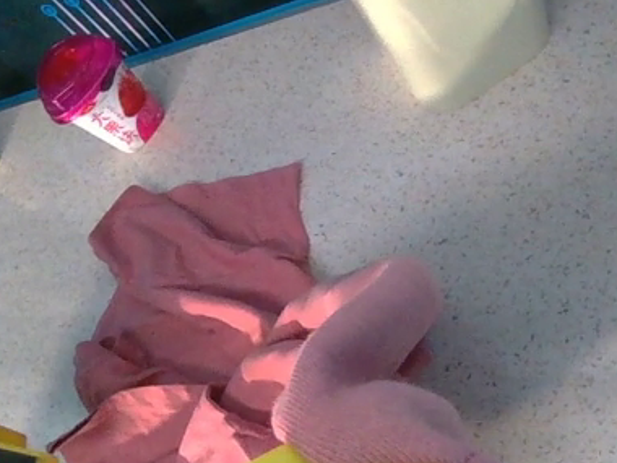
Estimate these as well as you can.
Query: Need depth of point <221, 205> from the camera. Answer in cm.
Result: 59.4 cm
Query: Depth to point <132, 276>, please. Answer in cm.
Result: 59.0 cm
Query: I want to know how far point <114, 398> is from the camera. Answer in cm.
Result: 49.9 cm
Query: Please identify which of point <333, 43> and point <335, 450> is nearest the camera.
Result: Point <335, 450>
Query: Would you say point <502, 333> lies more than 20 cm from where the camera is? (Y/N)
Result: Y
